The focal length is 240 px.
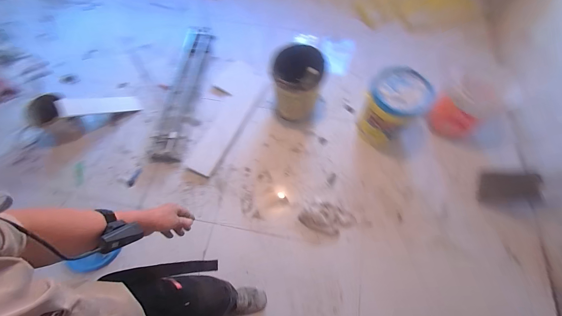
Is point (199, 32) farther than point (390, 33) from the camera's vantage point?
No

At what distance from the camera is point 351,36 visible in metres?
2.071

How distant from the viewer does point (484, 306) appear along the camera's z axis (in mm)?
967

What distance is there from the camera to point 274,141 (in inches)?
55.50

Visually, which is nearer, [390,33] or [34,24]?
[34,24]

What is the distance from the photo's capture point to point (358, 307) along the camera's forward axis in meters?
1.036

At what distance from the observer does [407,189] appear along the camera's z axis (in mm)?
1260

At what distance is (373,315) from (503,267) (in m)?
0.573

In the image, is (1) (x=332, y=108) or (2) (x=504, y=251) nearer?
(2) (x=504, y=251)

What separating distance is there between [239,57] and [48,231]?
150.3 cm

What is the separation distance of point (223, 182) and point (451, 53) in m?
1.930

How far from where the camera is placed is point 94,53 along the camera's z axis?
5.099 feet

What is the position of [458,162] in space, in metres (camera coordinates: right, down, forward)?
(0.907, 0.021, 1.222)

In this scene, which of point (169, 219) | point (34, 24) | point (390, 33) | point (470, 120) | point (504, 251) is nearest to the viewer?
point (169, 219)

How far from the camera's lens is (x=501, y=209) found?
3.585ft

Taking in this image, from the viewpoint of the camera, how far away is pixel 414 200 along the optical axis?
123.6 centimetres

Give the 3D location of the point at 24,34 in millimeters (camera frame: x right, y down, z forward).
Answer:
(-1640, -790, 1532)

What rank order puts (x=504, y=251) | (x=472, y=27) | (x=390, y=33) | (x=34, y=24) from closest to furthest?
(x=504, y=251)
(x=34, y=24)
(x=472, y=27)
(x=390, y=33)

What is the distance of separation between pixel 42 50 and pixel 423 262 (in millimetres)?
2488

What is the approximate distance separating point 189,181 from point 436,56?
204.4 cm

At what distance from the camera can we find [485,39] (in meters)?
1.718

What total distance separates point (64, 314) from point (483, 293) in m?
1.346

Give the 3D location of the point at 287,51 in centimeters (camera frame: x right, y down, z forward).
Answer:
(3.4, -56.1, 126.4)
